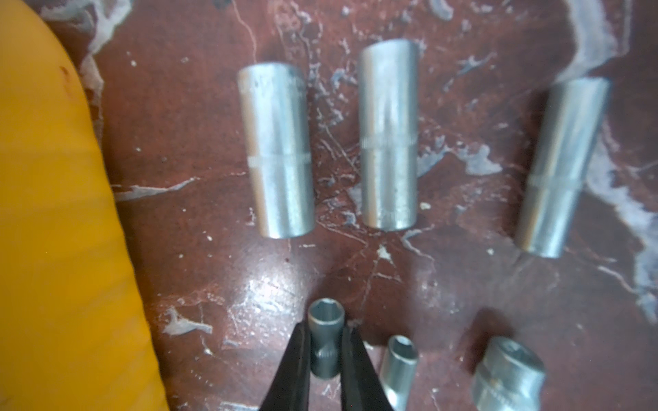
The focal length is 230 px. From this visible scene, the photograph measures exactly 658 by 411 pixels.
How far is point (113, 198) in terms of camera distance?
0.094 metres

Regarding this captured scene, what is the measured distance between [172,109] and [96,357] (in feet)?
0.285

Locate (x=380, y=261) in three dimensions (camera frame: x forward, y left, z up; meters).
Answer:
(0.089, -0.022, -0.021)

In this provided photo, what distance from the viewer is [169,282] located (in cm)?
10.5

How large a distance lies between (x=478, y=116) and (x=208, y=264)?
0.376 ft

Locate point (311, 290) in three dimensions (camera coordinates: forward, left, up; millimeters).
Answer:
(96, 5, -34)

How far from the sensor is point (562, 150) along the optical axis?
64mm

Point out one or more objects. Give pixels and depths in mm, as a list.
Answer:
- short dark socket (326, 317): 87 mm
- box (53, 213): 71 mm

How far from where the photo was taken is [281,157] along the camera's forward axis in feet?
0.221

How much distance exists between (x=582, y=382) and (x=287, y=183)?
133mm

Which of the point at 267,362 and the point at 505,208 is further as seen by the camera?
the point at 267,362

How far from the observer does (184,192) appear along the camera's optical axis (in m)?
0.094

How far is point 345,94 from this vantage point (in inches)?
3.05

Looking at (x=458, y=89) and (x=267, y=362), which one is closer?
(x=458, y=89)

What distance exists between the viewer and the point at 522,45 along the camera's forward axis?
0.068 m

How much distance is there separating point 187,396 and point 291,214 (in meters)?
0.120

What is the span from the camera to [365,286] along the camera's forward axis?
9.2cm

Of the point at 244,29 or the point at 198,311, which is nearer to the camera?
the point at 244,29
